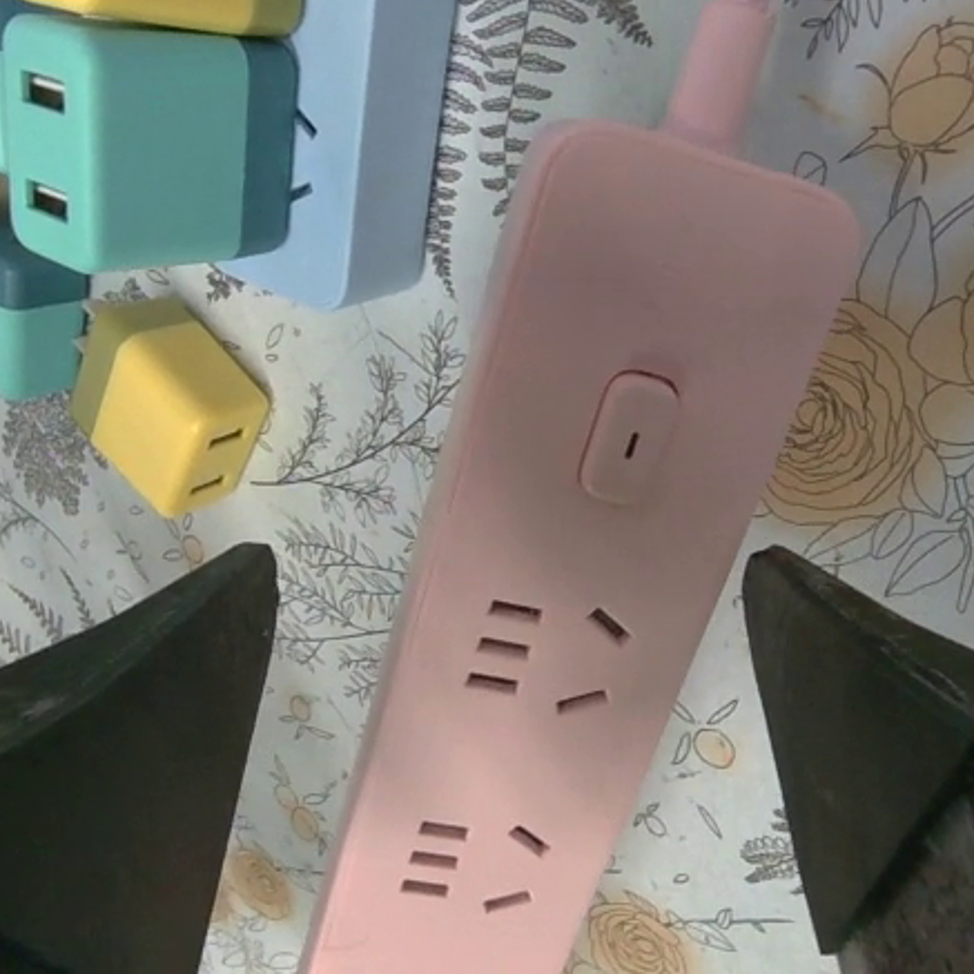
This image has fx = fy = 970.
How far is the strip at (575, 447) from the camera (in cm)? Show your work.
Real span: about 4.0 cm
Edge pixels: (456, 409), (755, 505)
Apparent span = sqrt((755 - 456)^2 + (505 - 409)^2) = 314 px
Depth = focal length * real span / apparent span = 970 * 4.0 / 314 = 12.4 cm
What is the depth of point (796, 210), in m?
0.108
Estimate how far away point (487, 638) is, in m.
0.129
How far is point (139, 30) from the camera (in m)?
0.160
